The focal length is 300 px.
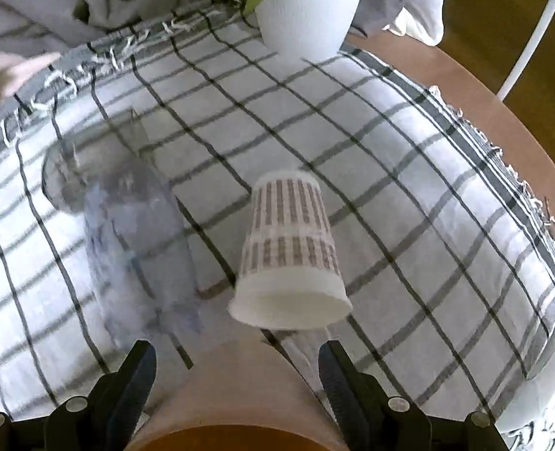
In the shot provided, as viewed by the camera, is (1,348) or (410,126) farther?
(410,126)

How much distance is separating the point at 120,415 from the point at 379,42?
53.9 centimetres

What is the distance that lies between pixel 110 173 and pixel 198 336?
0.130 m

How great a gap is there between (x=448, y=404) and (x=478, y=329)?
70 mm

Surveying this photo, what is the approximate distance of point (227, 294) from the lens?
0.701ft

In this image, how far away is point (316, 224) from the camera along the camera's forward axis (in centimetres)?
18.0

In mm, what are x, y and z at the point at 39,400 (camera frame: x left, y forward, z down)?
(194, 158, 139)

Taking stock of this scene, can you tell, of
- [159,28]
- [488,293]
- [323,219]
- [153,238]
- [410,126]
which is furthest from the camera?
[159,28]

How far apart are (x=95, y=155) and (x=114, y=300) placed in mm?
129

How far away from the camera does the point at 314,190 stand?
0.203m

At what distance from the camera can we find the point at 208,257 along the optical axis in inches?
8.87

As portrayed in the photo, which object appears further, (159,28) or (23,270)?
(159,28)

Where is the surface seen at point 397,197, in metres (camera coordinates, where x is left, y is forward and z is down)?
(-0.110, 0.262, -0.028)

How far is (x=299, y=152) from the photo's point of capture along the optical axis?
27.7 centimetres

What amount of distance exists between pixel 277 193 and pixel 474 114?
359 millimetres

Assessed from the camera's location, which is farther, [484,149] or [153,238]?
[484,149]

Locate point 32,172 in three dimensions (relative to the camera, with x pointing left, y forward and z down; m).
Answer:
(0.274, 0.258, -0.073)

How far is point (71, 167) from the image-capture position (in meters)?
0.202

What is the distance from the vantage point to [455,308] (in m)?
0.219

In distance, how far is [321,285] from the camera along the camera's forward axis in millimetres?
153

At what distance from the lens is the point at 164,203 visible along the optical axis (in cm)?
18.6

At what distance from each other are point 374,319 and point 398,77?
12.09 inches

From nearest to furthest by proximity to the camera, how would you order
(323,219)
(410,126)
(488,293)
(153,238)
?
(153,238), (323,219), (488,293), (410,126)
